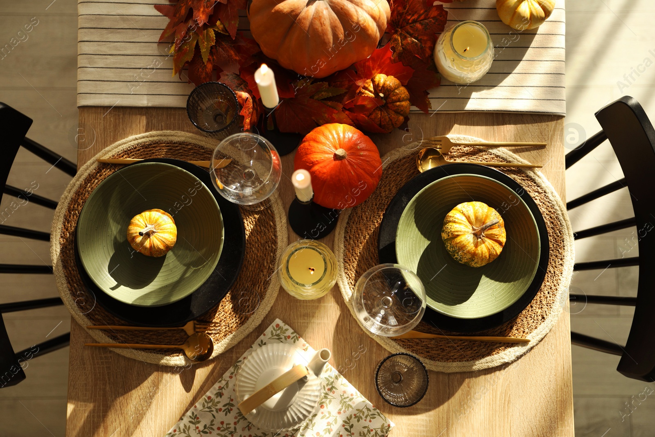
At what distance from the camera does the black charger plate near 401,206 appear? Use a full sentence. The distance from the camera to the black charger plate near 401,206 is 89.1 cm.
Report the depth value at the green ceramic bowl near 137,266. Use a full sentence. The scene depth at the green ceramic bowl near 137,266 is 86.6 cm.
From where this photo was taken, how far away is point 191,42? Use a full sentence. In camera coordinates, point 191,42 has a depth of 89.1 cm.
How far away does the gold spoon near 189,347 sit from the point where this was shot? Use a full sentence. Seen from the camera, the gold spoon near 189,347 lies at a depth of 87.5 cm.
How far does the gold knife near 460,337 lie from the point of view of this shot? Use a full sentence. The gold knife near 460,337 has a depth from the camera of 88.8 cm.
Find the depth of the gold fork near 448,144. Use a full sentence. The camera's distance to the gold fork near 448,144 comes out to 92.3 cm.
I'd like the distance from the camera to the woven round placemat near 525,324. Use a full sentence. From the viewpoint of this photo, the woven round placemat near 525,324 is 90.1 cm away.
